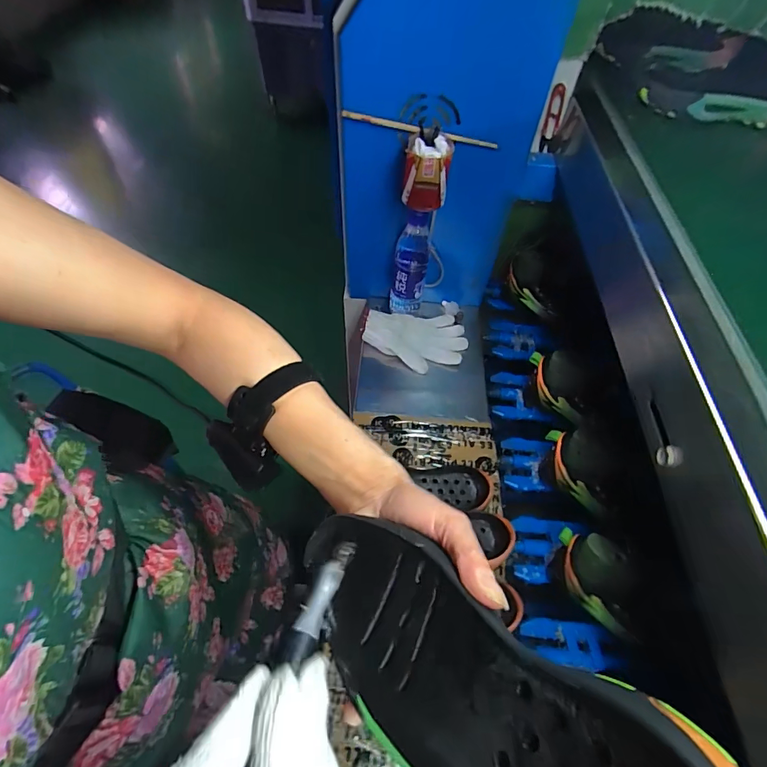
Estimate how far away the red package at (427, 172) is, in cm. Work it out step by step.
Endpoints: (439, 133), (431, 212)
Physical size ≈ 11.5 cm
Apparent size = √((439 − 431)² + (212 − 133)²) = 79 px
Focal length ≈ 420 px
Depth = focal length × physical size / apparent size = 420 × 11.5 / 79 = 61.1 cm
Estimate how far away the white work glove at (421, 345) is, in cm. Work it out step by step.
Endpoints: (362, 340), (468, 345)
Physical size ≈ 20.2 cm
Apparent size = √((468 − 362)² + (345 − 340)²) = 106 px
Depth = focal length × physical size / apparent size = 420 × 20.2 / 106 = 80.0 cm
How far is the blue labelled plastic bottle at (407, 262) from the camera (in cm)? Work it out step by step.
Endpoints: (416, 211), (404, 314)
Physical size ≈ 19.0 cm
Apparent size = √((416 − 404)² + (314 − 211)²) = 104 px
Depth = focal length × physical size / apparent size = 420 × 19.0 / 104 = 76.7 cm
